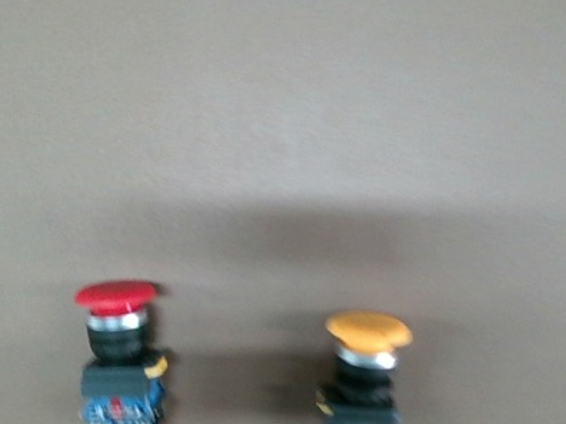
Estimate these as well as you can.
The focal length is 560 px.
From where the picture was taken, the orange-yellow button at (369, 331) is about 26 cm away.
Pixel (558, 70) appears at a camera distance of 28 cm.
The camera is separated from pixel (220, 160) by 29 cm.
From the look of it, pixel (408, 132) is 28 cm from the camera.
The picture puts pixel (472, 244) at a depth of 28 cm.
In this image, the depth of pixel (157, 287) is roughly 29 cm.
